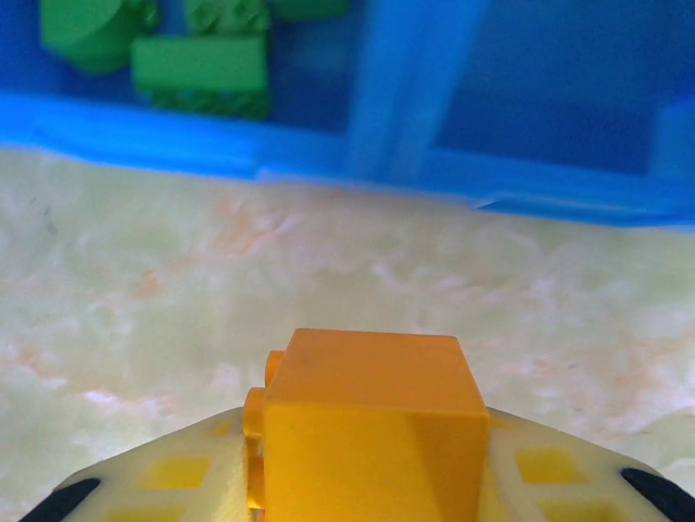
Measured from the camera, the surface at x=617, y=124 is 0.203 meters away.
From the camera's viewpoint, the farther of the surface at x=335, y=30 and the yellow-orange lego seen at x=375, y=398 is the surface at x=335, y=30.
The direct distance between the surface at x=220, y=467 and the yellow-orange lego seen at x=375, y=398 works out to 0.027 meters.
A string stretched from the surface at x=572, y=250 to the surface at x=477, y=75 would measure 0.096 meters.
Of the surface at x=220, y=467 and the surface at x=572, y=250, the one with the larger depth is the surface at x=572, y=250.
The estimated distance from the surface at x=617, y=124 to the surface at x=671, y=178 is 0.036 meters.
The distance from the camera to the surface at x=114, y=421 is 0.196 meters.
